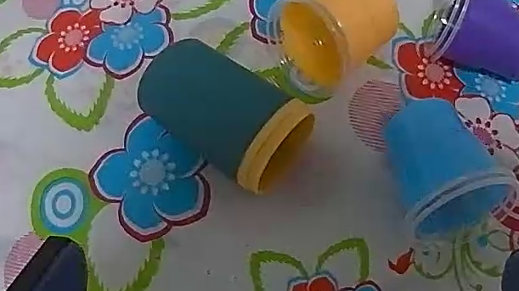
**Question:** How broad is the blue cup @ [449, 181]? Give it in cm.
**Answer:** 6.0

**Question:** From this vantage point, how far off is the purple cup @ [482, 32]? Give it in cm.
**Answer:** 37.2

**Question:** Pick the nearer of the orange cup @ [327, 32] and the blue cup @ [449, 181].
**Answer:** blue cup

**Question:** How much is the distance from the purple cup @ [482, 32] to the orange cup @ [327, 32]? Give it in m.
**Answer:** 0.118

